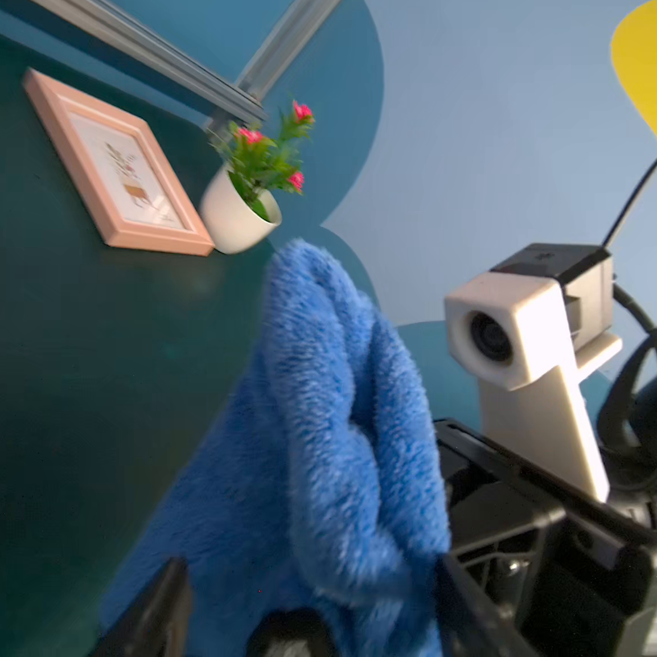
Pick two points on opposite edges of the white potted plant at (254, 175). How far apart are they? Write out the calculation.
Physical size ≈ 9.7 cm
Edge pixels: (221, 167), (301, 187)
Size in pixels = √((301 − 221)² + (187 − 167)²) = 82 px
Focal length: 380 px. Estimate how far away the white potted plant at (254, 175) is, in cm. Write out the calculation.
Depth = focal length × physical size ÷ size in pixels = 380 × 9.7 ÷ 82 = 45.0 cm
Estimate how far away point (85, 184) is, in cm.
35.3
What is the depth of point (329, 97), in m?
0.580
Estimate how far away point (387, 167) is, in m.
0.563
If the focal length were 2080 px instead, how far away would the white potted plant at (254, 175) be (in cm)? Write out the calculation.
Depth = focal length × physical size ÷ size in pixels = 2080 × 9.7 ÷ 82 = 246.0 cm
